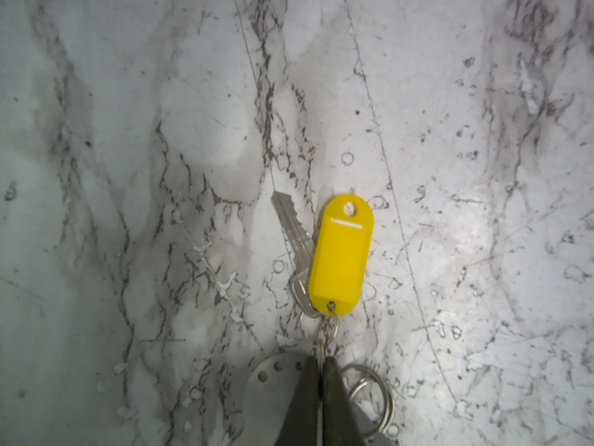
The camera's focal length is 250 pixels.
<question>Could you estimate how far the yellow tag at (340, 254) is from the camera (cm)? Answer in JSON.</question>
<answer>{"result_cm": 10.3}</answer>
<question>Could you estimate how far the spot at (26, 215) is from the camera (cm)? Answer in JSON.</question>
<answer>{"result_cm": 12.5}</answer>
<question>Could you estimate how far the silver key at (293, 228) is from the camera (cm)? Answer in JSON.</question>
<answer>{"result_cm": 11.0}</answer>
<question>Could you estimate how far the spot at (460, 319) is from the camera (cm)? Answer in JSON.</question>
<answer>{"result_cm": 10.1}</answer>
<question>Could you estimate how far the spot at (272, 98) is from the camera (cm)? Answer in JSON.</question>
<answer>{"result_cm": 11.3}</answer>
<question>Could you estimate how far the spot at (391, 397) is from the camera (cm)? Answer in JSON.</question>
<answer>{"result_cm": 10.2}</answer>
